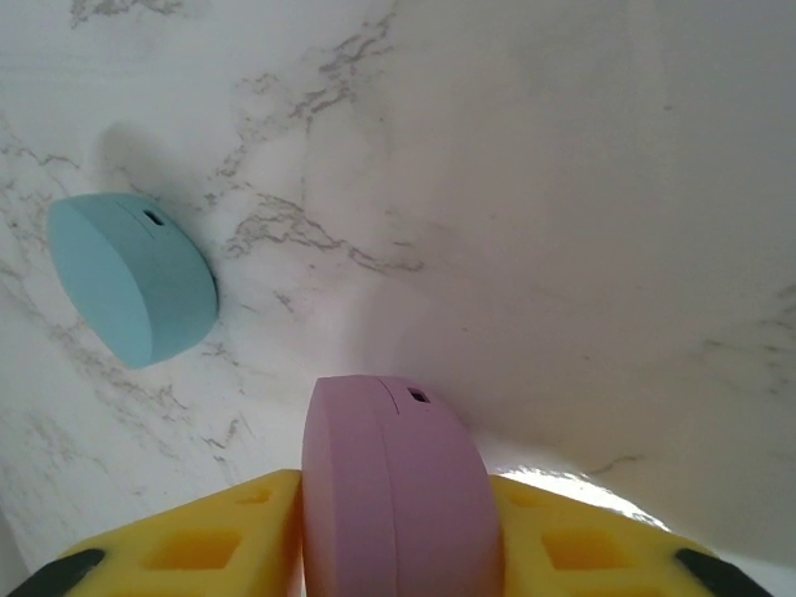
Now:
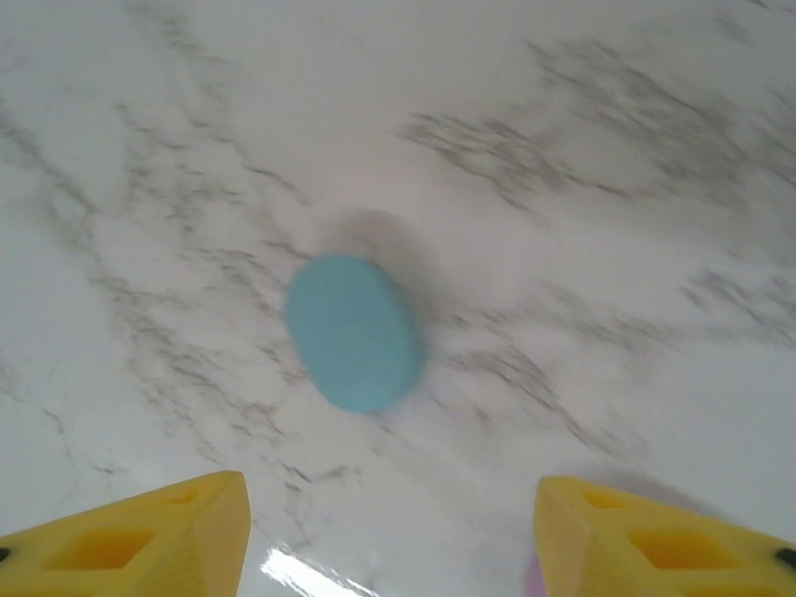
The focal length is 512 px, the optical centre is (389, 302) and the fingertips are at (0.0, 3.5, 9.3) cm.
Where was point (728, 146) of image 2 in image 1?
out of view
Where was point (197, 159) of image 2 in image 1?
[22, 184]
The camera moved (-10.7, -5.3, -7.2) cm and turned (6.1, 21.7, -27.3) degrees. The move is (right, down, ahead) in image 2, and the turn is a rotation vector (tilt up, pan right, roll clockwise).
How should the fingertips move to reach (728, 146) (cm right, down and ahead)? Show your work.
In image 1: out of view, so can't triangulate
Depth by eye ~ 16.3 cm
Right of the camera = (x - centre x) * depth / focal length = (728 - 389) * 16.3 / 512 = 10.8 cm
Down from the camera = (y - centre y) * depth / focal length = (146 - 302) * 16.3 / 512 = -5.0 cm
Offset = (right, down, depth) - fingertips = (10.8, -5.0, 16.3) - (0.0, 3.5, 9.3) = (10.8, -8.5, 7.0) cm
Between the fingers? no
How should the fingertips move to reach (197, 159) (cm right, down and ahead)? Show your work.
In image 1: (22, 184)
Lens distortion: small
Without the rotation = (22, 184) rotated by (-6.1, -21.7, 27.3) degrees = (-220, -66)
Shift in x = -220 - 197 = -417 px
Pixels from centre = -220 - 389 = -609 px
Depth = (focal length * move right - pixels from centre * move ahead) / shift = (512 * (-10.7) - (-609) * (-7.2)) / (-417) = (-5478.4 - 4384.8) / (-417) = -9863.2 / (-417) = 23.7 cm
Right of the camera = (x - centre x) * depth / focal length = (197 - 389) * 23.7 / 512 = -8.9 cm
Down from the camera = (y - centre y) * depth / focal length = (159 - 302) * 23.7 / 512 = -6.6 cm
Offset = (right, down, depth) - fingertips = (-8.9, -6.6, 23.7) - (0.0, 3.5, 9.3) = (-8.9, -10.1, 14.4) cm
Between the fingers? no
